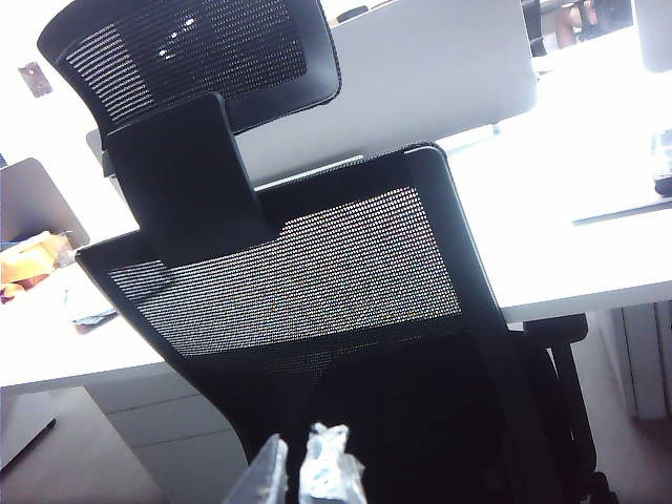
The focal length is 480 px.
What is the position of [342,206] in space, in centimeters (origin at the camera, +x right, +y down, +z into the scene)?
(0.1, -4.2, 45.3)

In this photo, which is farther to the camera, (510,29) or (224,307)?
(510,29)

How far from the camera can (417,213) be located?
448 millimetres

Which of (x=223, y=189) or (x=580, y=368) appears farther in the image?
(x=580, y=368)

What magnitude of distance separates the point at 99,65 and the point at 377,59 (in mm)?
729

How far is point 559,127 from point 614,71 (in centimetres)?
36.6

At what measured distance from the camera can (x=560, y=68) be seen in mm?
1398

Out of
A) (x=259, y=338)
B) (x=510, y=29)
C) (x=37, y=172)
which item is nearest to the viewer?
(x=259, y=338)

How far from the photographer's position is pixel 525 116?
112.4 centimetres

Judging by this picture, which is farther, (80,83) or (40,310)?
(40,310)

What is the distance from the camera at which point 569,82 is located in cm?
123.7

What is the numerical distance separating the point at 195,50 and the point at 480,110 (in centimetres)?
83.9

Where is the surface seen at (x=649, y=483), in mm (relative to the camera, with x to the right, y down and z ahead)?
(643, 487, 995)

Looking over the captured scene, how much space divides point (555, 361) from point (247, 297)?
425 millimetres

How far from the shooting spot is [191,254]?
0.485 m

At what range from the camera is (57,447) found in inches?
71.04

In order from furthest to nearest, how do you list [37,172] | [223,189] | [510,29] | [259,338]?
[37,172]
[510,29]
[259,338]
[223,189]

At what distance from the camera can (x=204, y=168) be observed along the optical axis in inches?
16.93

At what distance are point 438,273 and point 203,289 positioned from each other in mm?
271

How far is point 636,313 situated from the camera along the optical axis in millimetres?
1025

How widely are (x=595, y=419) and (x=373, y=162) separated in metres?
1.074

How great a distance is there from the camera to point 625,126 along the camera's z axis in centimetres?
85.9

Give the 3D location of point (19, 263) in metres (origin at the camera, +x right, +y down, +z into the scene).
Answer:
(-0.975, 0.038, 1.449)
